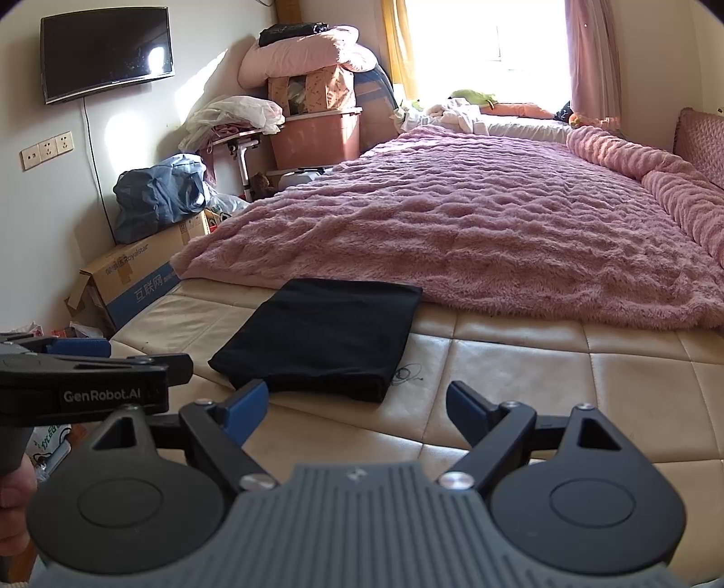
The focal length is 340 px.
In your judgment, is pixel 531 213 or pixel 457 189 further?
pixel 457 189

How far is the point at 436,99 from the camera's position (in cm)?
222.8

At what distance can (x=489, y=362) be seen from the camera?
1.328 feet

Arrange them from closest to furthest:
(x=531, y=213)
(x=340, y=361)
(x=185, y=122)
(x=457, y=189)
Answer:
(x=340, y=361) → (x=531, y=213) → (x=457, y=189) → (x=185, y=122)

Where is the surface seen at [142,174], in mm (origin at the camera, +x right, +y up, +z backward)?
(-876, 528, -1101)

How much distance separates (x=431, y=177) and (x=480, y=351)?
702mm

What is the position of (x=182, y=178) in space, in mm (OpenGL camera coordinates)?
(-797, 572, -1316)

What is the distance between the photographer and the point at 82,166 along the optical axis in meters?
0.984

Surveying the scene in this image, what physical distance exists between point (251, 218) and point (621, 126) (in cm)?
243.3

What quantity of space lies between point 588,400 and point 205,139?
5.934 feet

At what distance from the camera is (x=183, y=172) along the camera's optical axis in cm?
131.6

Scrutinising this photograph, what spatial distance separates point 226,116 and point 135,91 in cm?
50.8

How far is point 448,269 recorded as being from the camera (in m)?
0.551

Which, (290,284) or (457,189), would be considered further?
(457,189)

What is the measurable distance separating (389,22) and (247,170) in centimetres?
150.4

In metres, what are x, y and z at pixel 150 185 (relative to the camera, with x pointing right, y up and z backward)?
(-0.845, 0.484, -1.134)

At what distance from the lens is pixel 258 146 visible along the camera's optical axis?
1915 mm

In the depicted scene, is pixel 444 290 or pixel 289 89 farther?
pixel 289 89

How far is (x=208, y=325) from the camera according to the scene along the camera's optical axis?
547 millimetres

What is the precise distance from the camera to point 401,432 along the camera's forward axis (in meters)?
0.335

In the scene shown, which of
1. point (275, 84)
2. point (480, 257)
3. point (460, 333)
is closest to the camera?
point (460, 333)

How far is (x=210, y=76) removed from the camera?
1.521 meters

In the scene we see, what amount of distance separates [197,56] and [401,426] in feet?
6.853
